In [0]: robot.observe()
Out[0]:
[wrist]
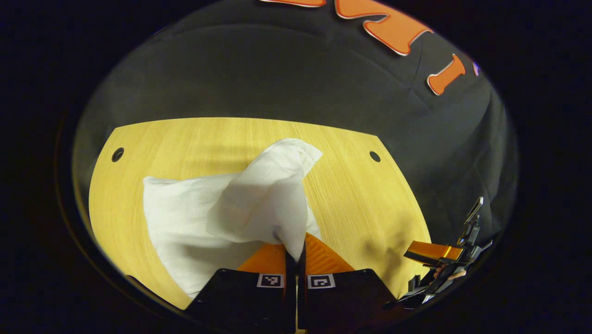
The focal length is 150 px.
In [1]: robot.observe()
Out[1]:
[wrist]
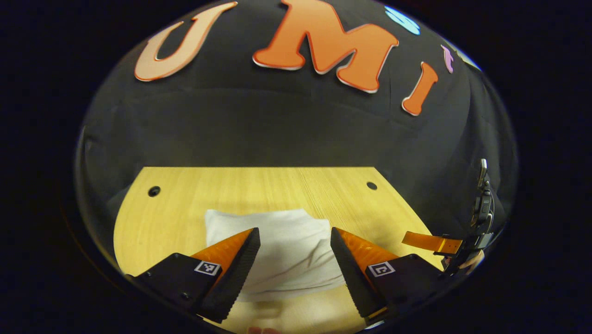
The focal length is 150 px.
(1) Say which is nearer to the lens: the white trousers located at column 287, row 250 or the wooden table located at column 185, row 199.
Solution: I'd say the white trousers.
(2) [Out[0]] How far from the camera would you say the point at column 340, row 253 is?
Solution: Around 8.9 inches.
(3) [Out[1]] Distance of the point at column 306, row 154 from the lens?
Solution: 19.3 inches from the camera.
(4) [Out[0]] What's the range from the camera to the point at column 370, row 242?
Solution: 10.2 inches, roughly.
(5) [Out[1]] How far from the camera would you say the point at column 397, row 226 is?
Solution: Somewhere near 15.0 inches.
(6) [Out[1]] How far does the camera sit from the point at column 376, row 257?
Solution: Maybe 2.8 inches.
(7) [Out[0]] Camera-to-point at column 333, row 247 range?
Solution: Looks like 9.1 inches.
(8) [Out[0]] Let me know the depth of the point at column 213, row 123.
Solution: 12.6 inches or so.
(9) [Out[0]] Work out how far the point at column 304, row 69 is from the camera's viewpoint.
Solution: About 9.6 inches.
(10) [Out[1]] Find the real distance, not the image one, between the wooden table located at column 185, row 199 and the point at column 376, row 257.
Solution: Best guess: 17.7 inches.
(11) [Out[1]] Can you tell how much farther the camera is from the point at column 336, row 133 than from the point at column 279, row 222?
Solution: 4.2 inches behind.
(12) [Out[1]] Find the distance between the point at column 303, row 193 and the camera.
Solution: It's about 17.3 inches away.
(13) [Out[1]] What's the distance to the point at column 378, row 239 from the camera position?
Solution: 13.0 inches, roughly.
